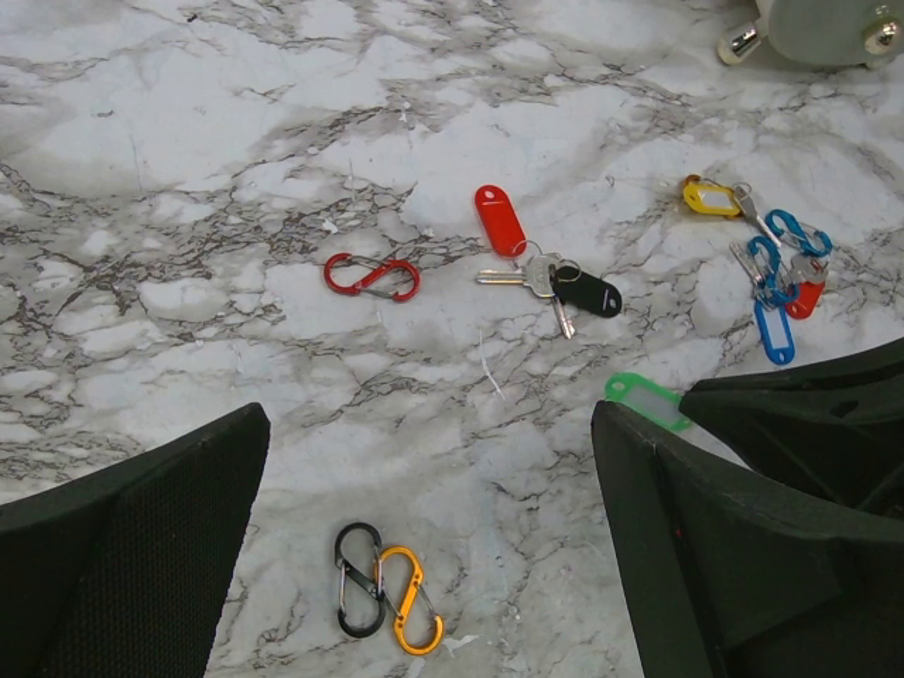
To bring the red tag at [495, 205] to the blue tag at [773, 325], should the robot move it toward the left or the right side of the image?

right

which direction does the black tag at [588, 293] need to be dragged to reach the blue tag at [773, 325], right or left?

right

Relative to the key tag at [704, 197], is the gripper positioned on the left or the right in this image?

left

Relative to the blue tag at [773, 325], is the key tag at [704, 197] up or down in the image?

up

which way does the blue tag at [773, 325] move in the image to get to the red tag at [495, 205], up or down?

up

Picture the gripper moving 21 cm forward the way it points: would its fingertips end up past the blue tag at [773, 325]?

yes

